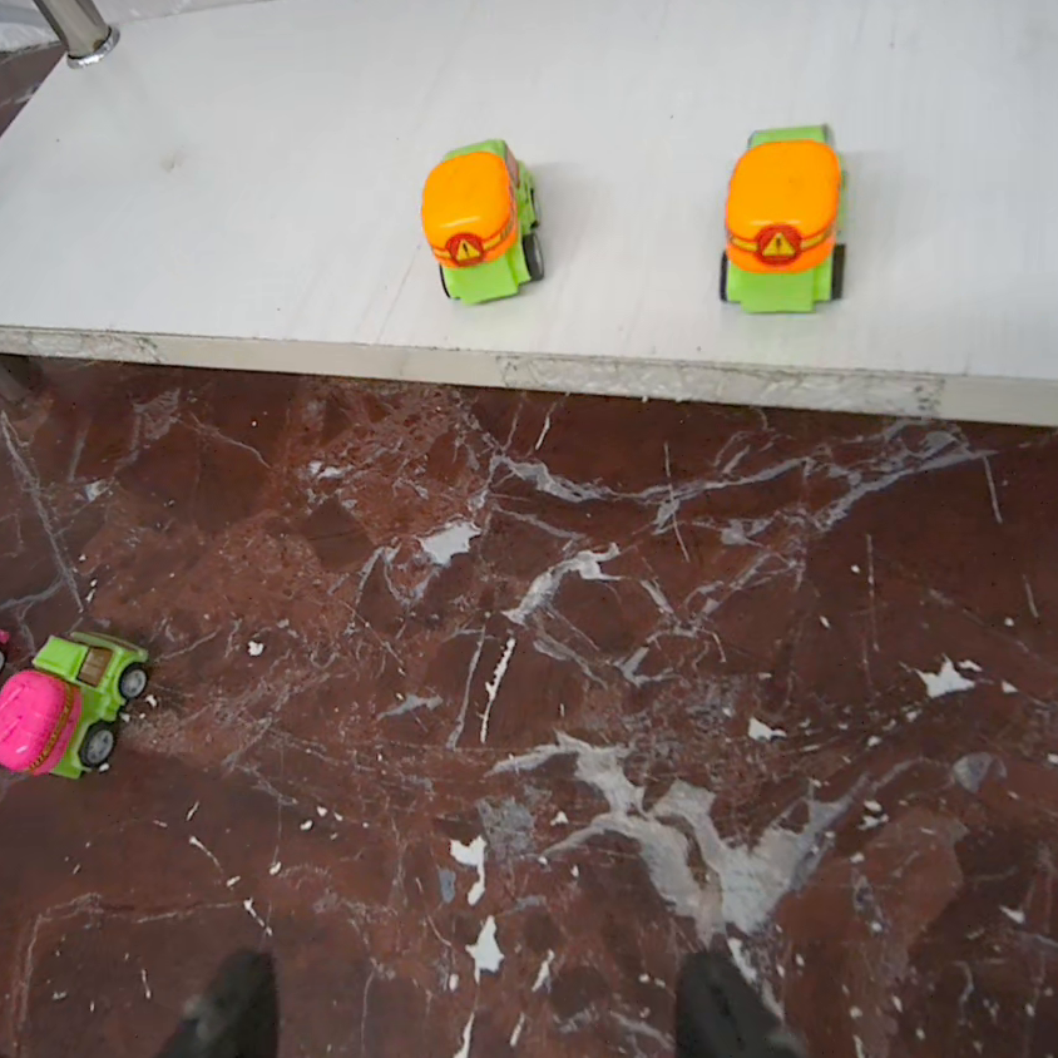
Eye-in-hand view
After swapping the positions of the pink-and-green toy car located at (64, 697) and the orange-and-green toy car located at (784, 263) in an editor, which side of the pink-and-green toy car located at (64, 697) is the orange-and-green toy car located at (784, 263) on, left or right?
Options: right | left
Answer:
left
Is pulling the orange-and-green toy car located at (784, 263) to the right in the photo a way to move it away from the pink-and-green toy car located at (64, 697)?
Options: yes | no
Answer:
yes
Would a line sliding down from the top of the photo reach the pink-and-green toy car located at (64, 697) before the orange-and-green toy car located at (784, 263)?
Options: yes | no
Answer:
no
